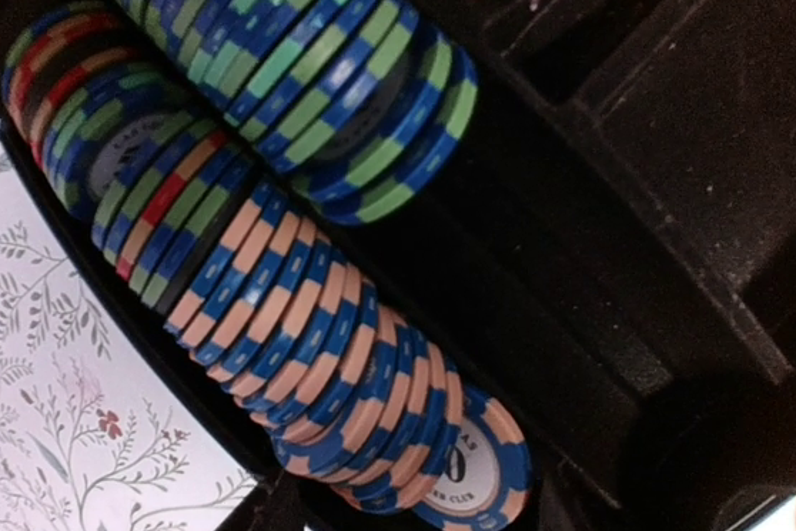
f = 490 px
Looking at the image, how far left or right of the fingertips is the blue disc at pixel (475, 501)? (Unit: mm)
11 millimetres right
